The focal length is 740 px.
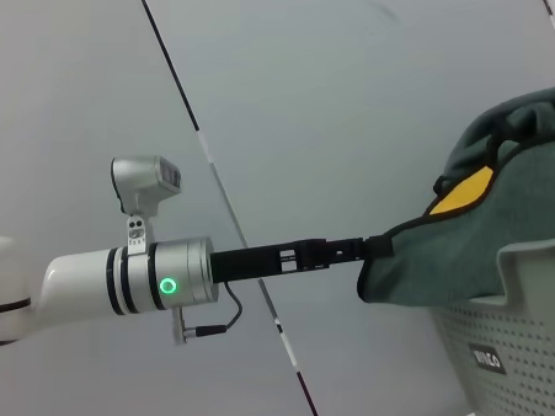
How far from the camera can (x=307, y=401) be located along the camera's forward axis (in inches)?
28.88

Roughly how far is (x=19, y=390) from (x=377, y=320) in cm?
34.2

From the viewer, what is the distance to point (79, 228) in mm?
716

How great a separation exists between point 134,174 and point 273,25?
26.5 cm

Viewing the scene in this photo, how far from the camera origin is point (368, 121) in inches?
29.21

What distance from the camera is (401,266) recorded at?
22.70 inches

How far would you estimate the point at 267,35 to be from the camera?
2.393 ft

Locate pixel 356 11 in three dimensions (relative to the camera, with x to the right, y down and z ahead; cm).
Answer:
(7.9, -19.7, 73.8)

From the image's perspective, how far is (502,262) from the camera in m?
0.463

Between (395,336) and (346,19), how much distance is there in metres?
0.320

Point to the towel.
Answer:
(533,200)

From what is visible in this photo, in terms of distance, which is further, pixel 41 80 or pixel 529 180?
pixel 41 80

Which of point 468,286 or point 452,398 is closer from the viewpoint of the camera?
point 468,286

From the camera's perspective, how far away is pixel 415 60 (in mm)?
745

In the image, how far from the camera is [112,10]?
71.4cm

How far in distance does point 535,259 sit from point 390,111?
0.338 m

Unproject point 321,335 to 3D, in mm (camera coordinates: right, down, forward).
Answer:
(43, 125, 735)
